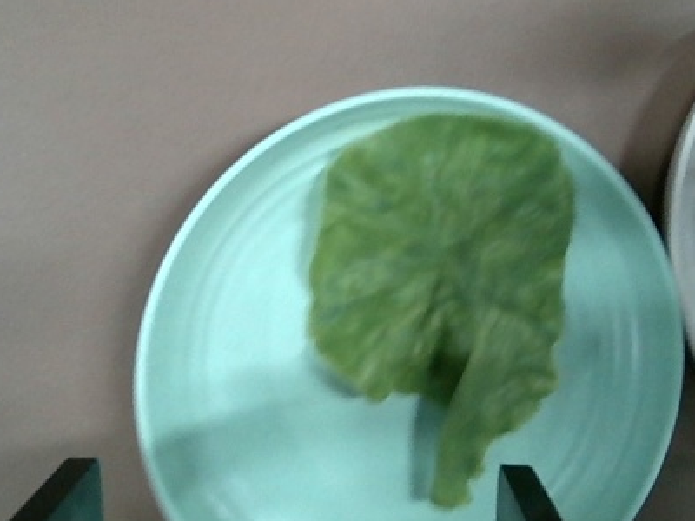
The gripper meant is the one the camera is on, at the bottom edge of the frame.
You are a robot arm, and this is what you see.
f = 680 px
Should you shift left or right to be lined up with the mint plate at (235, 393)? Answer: Going by the photo, left.
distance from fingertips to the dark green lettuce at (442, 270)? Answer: Around 11.0 centimetres to the dark green lettuce at (442, 270).
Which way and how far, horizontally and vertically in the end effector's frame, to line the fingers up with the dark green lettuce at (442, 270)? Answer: To line the gripper up with the dark green lettuce at (442, 270) in its own frame, it should move 4.7 centimetres to the right and 4.4 centimetres up.
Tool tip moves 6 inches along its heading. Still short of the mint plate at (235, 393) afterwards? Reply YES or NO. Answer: NO
